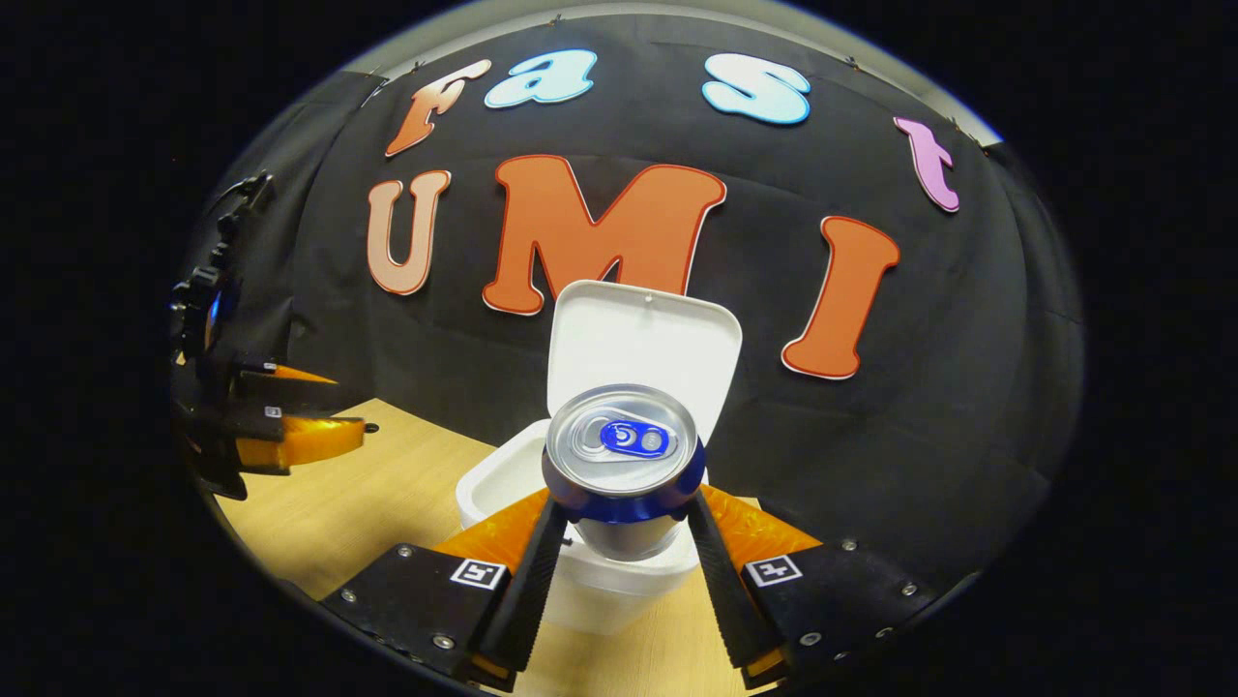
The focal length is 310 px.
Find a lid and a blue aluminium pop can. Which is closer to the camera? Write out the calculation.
Lid: at (646, 337), depth ≈ 28.6 cm
Blue aluminium pop can: at (625, 451), depth ≈ 10.2 cm
Comparison: 10.2 < 28.6
Closer: blue aluminium pop can
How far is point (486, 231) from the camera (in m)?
0.426
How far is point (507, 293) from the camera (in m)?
0.462
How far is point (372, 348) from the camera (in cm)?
60.5
